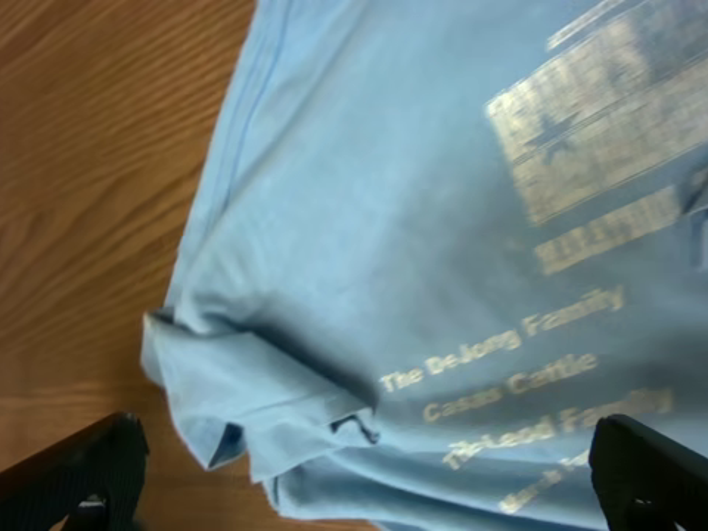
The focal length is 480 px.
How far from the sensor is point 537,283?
18.8 cm

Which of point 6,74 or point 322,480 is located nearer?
point 322,480

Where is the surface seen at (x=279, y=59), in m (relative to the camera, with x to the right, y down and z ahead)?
(-0.032, -0.088, 0.205)

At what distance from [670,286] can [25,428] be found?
0.464 metres

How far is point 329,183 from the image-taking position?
0.214 meters

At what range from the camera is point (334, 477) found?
252mm

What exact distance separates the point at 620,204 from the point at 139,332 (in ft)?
0.891

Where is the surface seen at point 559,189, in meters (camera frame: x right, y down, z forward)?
(0.076, -0.028, 0.174)

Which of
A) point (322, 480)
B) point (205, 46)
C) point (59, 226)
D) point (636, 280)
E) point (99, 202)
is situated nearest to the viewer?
point (636, 280)

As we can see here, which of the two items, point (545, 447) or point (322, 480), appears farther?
point (322, 480)

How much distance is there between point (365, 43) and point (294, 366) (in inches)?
5.78

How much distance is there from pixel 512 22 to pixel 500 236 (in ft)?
0.255

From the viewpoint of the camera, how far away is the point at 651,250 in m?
0.167

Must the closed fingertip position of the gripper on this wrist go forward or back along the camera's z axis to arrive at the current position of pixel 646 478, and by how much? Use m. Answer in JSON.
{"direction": "back", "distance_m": 0.019}

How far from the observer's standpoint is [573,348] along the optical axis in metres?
0.189

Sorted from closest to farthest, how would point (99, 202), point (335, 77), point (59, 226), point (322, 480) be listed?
point (335, 77) < point (322, 480) < point (99, 202) < point (59, 226)

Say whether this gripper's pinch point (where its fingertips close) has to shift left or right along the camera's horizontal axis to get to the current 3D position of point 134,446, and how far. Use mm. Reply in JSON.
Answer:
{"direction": "left", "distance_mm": 45}

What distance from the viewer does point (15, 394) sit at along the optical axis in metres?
0.388

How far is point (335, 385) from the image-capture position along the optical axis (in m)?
0.233

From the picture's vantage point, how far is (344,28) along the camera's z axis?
0.191m

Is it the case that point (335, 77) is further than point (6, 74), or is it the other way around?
point (6, 74)

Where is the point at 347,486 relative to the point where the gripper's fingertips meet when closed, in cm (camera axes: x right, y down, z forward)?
(-0.6, 7.9, 15.1)

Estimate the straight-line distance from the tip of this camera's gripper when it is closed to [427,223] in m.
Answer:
0.121

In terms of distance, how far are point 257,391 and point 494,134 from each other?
15.8cm

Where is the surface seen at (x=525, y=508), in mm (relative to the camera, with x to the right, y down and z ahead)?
(76, 107, 208)

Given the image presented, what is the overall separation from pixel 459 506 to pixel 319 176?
6.60 inches

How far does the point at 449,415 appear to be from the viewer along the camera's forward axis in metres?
0.221
